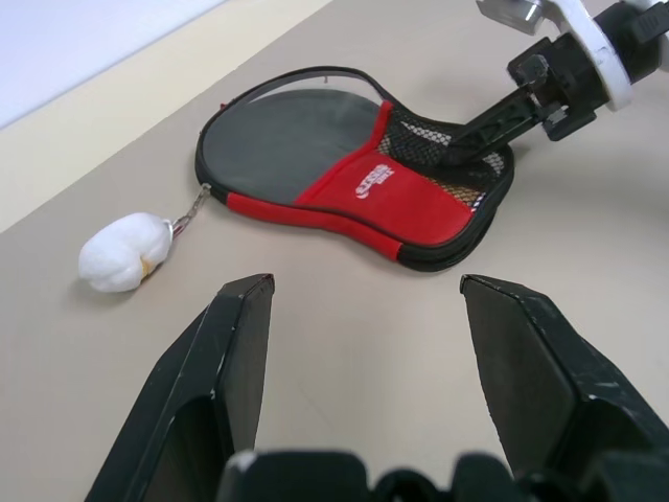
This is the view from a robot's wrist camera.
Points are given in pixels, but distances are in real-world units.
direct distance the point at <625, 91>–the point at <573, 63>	1.3 in
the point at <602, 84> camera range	9.1 in
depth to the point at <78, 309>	10.1 in
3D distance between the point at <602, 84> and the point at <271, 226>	8.6 in
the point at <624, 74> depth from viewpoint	8.9 in
